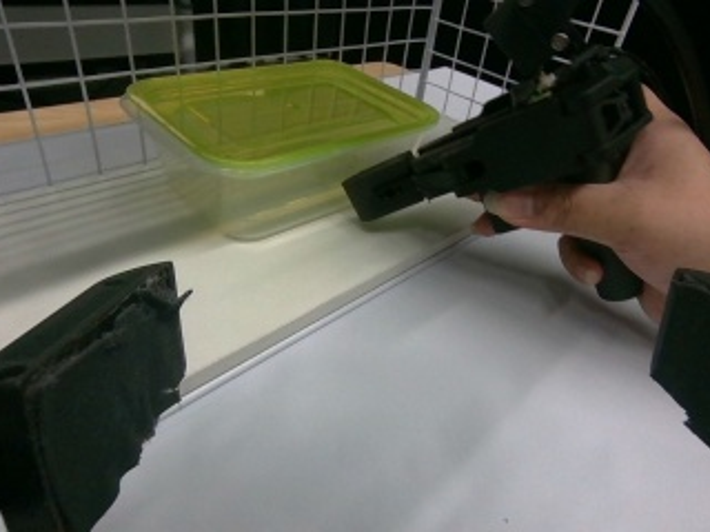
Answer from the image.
[request] Work out how far the surface at (220, 373) is from the camera's viewpoint. I need it in inches. No need to be exact. Leave out the unit.
[reply] 8
[request] Guess how far the surface at (475, 271) is from the lens. I need it in inches. No need to be exact. Leave out the unit.
[reply] 11
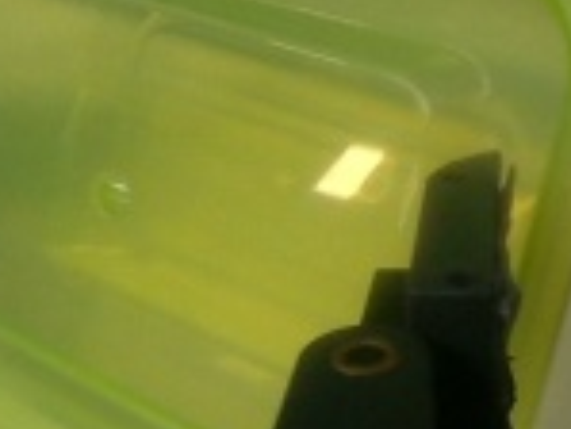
[request] Work out how far the green lid near (231, 135) is from the camera's viewpoint. I need it in inches. No need to be exact. Leave out the unit.
[reply] 6
[request] Guess how far the surface at (457, 105) is from the lens. I need it in inches. No need to be exact. Leave out the unit.
[reply] 5
